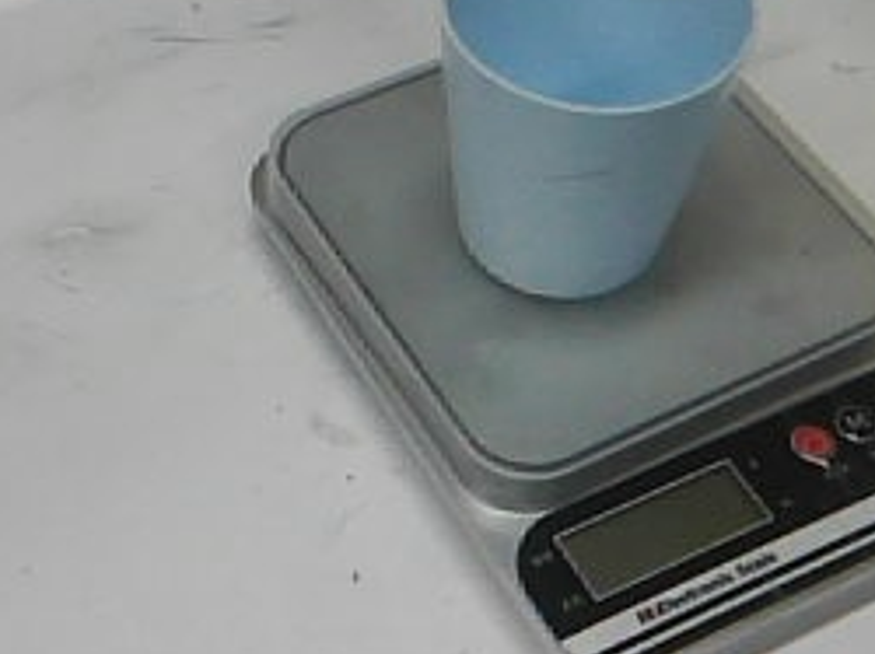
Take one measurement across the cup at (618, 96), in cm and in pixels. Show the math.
Real size ≈ 6.5 cm
Opposite edges: (446, 96), (722, 96)
Size in the image = 722 - 446 = 276 px
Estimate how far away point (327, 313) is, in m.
0.49
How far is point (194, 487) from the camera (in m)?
0.47
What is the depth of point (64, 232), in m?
0.53
